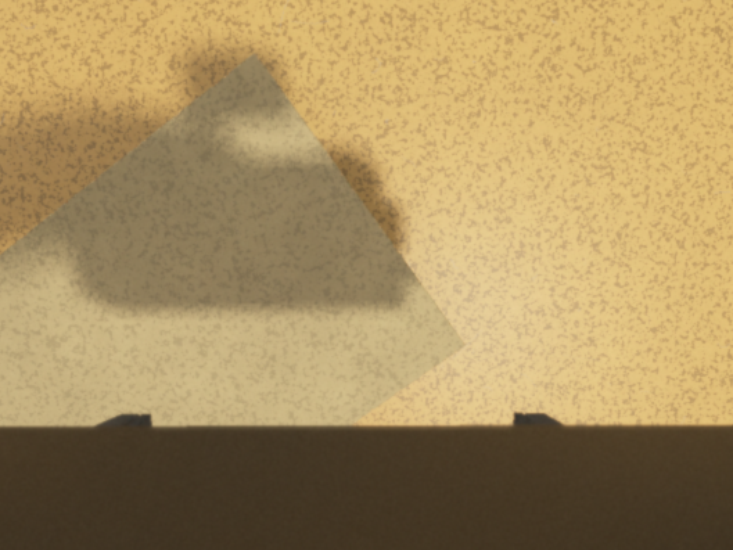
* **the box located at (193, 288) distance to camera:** 210 millimetres
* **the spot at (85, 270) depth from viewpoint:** 209 millimetres
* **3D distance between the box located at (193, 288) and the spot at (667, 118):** 264 millimetres
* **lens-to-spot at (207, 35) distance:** 234 millimetres
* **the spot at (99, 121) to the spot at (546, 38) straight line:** 243 millimetres
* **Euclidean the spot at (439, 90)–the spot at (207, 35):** 126 millimetres
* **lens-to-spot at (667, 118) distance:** 239 millimetres
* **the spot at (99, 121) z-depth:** 239 millimetres
